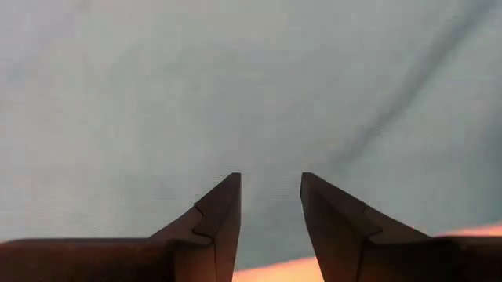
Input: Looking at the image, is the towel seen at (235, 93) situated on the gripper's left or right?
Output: Going by the photo, left.
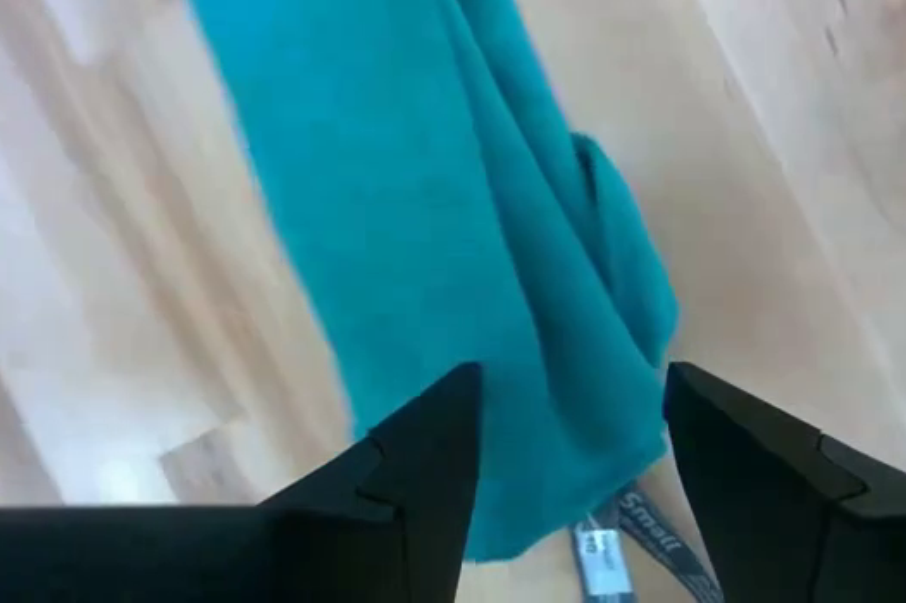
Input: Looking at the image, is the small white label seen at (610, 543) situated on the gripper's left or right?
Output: Going by the photo, right.
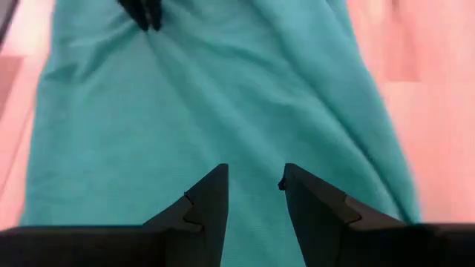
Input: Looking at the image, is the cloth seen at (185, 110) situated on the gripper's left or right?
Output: Going by the photo, left.
